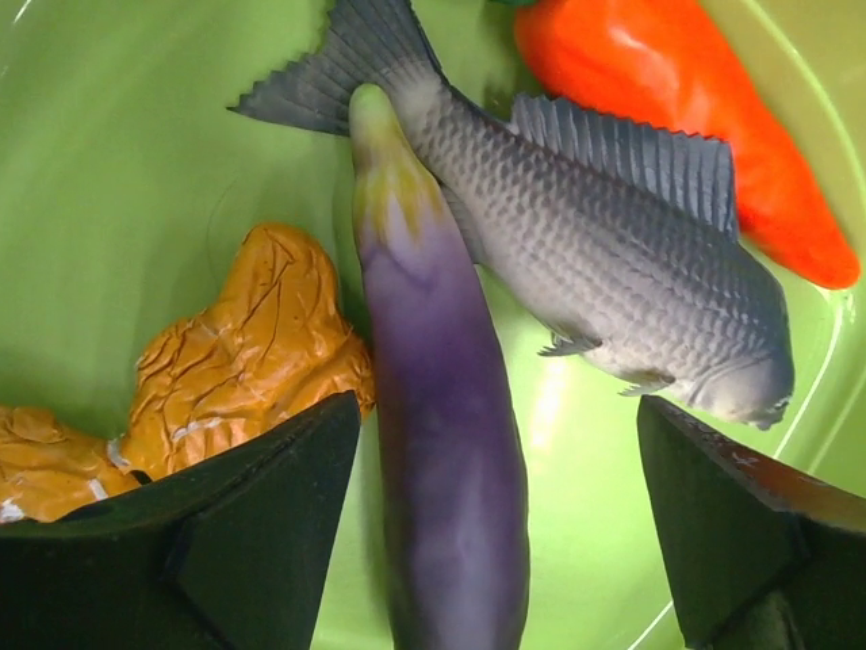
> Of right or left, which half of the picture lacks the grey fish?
Left.
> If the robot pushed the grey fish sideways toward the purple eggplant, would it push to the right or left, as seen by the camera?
Left.
